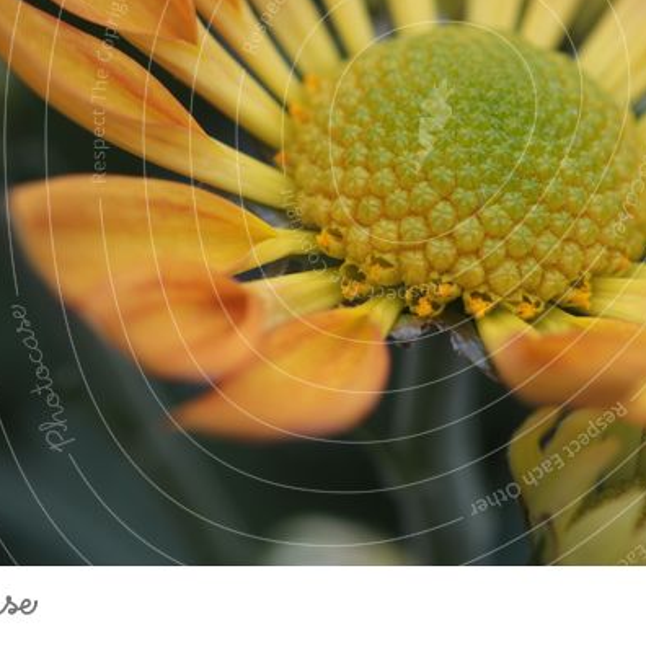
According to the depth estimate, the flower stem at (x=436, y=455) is eight centimetres from the camera.
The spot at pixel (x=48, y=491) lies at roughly eight centimetres from the camera.
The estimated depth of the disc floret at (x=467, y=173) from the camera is eight centimetres.
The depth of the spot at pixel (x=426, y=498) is eight centimetres.
